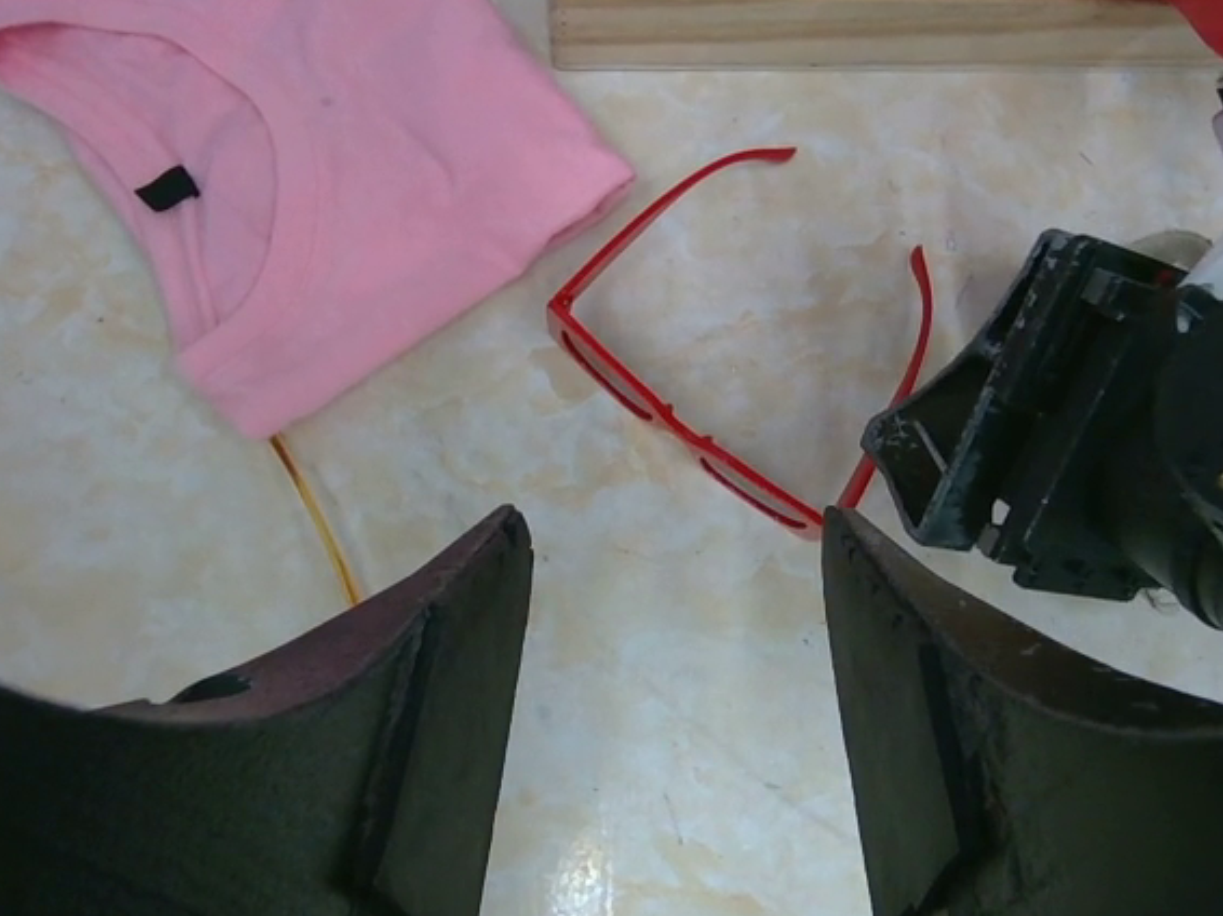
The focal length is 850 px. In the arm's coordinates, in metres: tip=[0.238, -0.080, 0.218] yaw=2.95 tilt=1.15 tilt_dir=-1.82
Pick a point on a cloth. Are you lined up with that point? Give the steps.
Cloth: at (303, 65)
Spot straight below the gripper: (620, 607)
Error right in the image ~ -0.140 m
Error up in the image ~ 0.219 m
Image right, in the arm's axes = (cos(yaw), sin(yaw)) = (cos(2.95), sin(2.95)) = (-0.982, 0.190)
Image up, in the arm's axes = (-sin(yaw), cos(yaw)) = (-0.190, -0.982)
Move = error right * image right + error up * image up = -0.140 * (-0.982, 0.190) + 0.219 * (-0.190, -0.982) = (0.096, -0.242) m
Goal = tip + move = (0.238, -0.080) + (0.096, -0.242) = (0.334, -0.322) m
Length of the move = sqrt(0.096**2 + (-0.242)**2) = 0.260 m
Lined up (within 0.02 m)? 0.260 >= 0.02, so no
